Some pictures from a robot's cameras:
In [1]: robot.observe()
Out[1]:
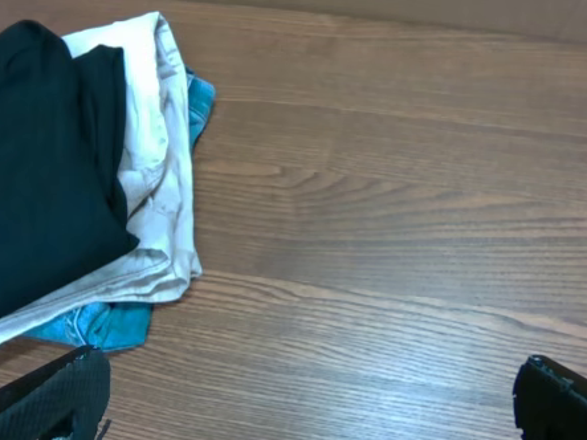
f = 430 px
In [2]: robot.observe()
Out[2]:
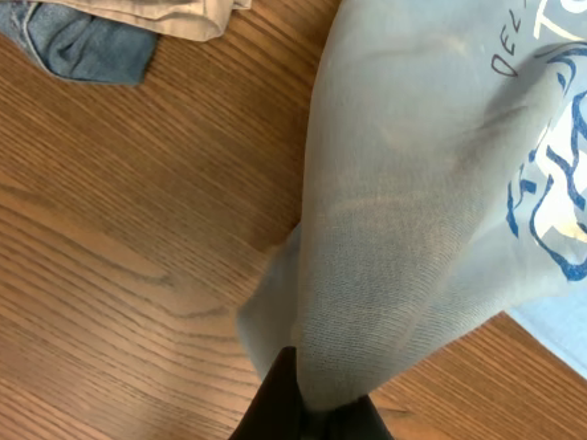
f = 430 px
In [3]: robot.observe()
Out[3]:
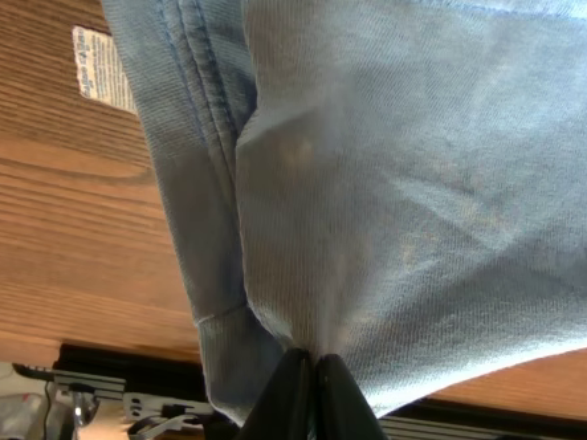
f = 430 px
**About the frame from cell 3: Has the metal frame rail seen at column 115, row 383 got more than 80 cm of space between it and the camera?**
no

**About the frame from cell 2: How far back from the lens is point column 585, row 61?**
That's 23.4 cm.

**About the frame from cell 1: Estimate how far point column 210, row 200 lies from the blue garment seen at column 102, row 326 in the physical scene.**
Looks like 15.3 cm.

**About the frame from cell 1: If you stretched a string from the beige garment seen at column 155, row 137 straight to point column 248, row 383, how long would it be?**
That's roughly 21.6 cm.

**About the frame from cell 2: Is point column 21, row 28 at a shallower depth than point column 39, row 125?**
yes

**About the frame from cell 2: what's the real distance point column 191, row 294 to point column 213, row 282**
The distance is about 1.6 cm.

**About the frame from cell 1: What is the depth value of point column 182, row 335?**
Roughly 36.9 cm.

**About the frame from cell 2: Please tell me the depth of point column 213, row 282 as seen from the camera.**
Roughly 27.0 cm from the viewpoint.

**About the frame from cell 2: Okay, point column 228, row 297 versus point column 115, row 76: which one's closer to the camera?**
Looks like point column 115, row 76.

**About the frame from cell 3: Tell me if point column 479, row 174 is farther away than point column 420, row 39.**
yes

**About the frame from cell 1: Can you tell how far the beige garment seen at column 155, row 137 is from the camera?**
The depth is 36.4 cm.

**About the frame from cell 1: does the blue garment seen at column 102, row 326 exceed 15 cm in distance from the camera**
yes

